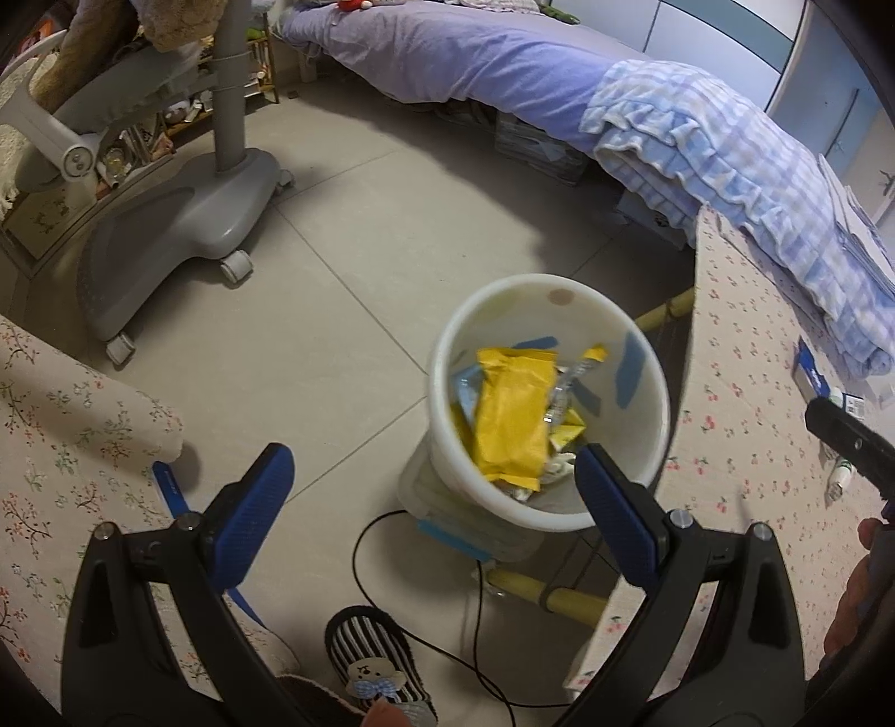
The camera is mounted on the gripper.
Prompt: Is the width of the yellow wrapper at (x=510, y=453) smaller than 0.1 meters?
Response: yes

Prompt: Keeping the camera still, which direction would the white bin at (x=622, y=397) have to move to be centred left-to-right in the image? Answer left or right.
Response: left

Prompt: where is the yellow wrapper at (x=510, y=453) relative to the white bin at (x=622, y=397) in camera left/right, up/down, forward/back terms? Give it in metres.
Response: left 0.106, then down 0.037, then back 0.017

